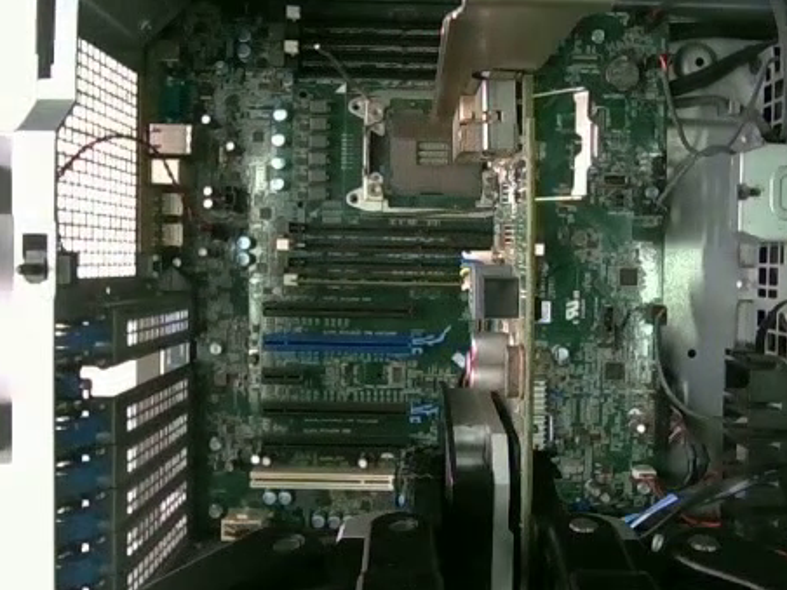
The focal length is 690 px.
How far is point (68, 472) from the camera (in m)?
0.295
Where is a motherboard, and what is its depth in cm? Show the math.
Pixel: (380, 254)
Endpoints: (181, 271), (660, 271)
Size in the image = 660 − 181 = 479 px
Real size ≈ 29.2 cm
Depth = focal length × real size ÷ size in the image = 690 × 29.2 ÷ 479 = 42.1 cm
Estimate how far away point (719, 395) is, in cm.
43.3
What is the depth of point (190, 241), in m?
0.412
